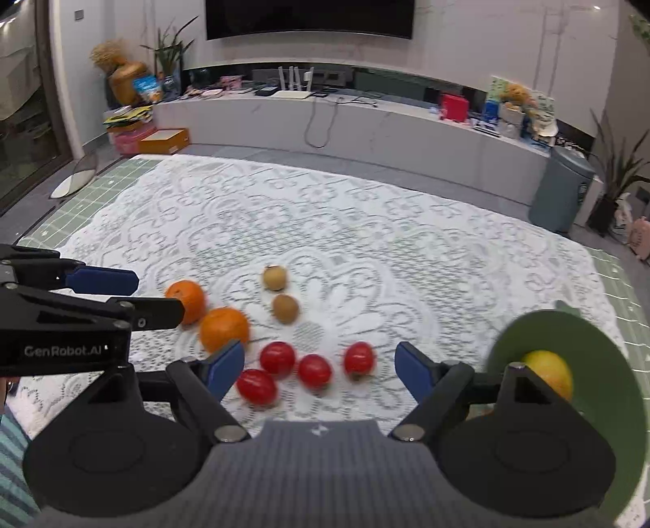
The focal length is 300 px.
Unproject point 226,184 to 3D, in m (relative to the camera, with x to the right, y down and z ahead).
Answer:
(-0.162, -0.155, 0.495)

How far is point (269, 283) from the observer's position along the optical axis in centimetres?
31.4

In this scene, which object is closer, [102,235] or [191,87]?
[102,235]

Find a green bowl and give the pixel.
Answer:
[601,410]

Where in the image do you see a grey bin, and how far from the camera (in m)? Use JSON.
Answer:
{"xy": [565, 191], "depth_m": 0.990}

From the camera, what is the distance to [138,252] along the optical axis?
0.36 m

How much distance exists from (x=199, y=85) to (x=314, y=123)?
1009 millimetres

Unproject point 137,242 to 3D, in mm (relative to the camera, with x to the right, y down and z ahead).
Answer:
(-262, -45, 380)

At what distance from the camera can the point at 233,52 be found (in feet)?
4.81

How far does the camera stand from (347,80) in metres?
1.47

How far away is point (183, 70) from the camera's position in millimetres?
1624

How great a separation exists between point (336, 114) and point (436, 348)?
1.39 m

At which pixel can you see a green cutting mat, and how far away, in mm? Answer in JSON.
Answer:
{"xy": [122, 183], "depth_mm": 523}

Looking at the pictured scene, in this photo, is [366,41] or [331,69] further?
[331,69]

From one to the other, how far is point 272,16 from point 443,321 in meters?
1.73

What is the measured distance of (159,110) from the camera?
160.9 cm

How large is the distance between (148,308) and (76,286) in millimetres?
62

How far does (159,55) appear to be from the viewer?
1447 mm

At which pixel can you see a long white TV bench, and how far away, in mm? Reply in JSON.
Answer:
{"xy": [366, 122], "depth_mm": 1353}

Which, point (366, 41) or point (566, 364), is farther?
point (366, 41)

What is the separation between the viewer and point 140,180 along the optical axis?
1.719 ft
